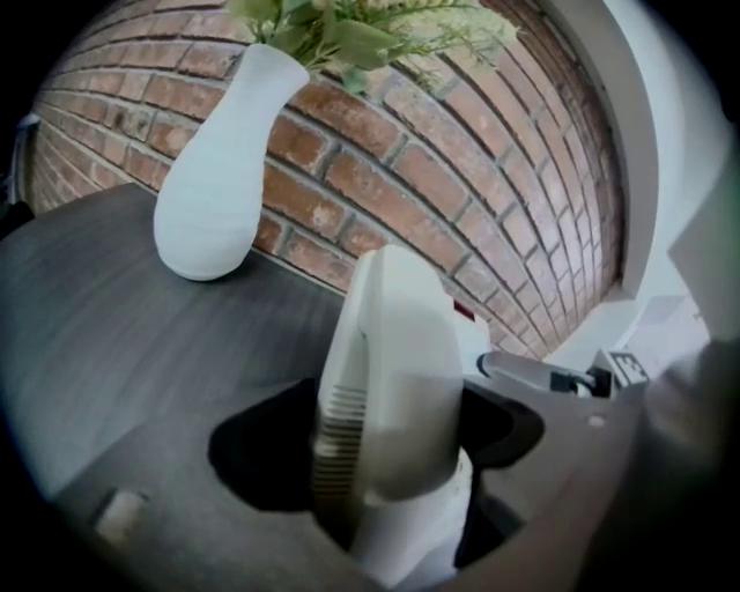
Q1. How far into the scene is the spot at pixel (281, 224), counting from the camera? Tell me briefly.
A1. The depth at the spot at pixel (281, 224) is 8.3 inches.

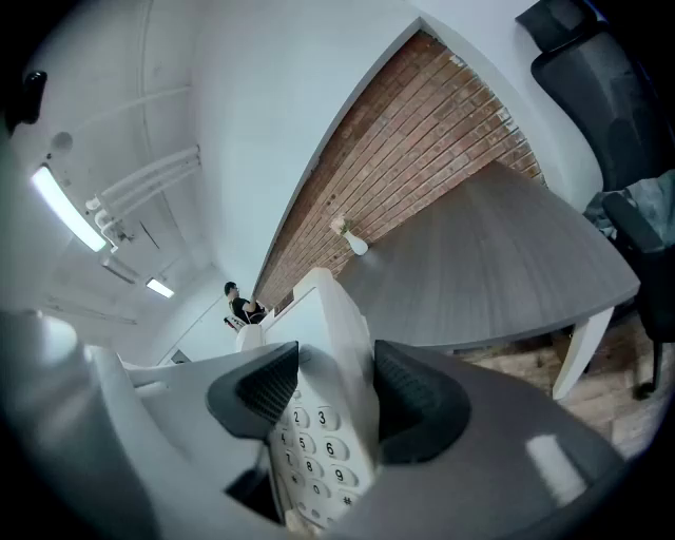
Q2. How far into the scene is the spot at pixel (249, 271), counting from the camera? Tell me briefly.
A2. The depth at the spot at pixel (249, 271) is 106.0 inches.

